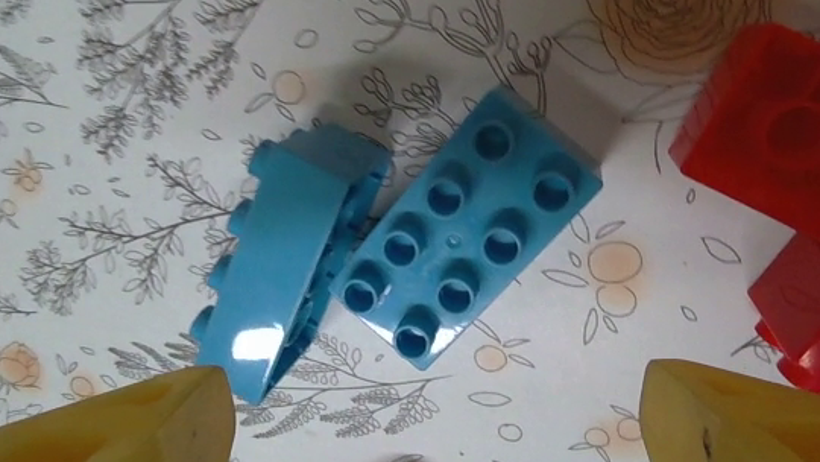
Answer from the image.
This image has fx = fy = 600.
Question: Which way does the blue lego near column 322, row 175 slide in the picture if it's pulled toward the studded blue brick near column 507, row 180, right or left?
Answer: Right.

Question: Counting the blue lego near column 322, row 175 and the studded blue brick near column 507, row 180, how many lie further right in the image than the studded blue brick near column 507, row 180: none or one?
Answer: None.

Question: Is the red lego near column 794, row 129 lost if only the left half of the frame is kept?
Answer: Yes.

